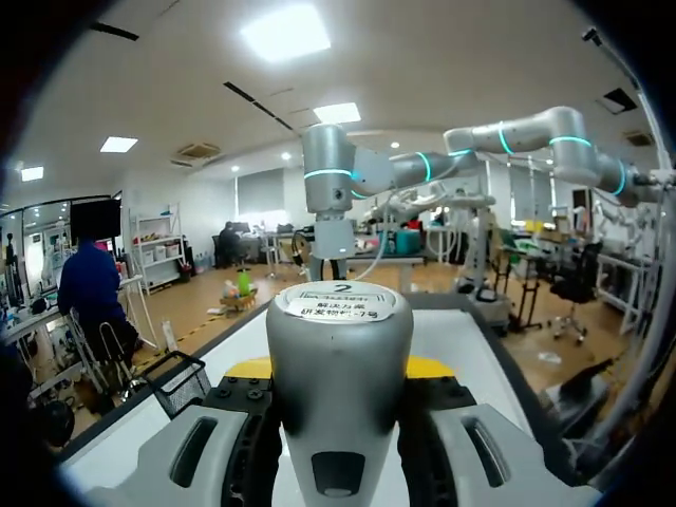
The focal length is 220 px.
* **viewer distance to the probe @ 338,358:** 0.06 m
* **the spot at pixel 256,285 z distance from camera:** 3.64 m
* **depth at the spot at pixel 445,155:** 0.58 m
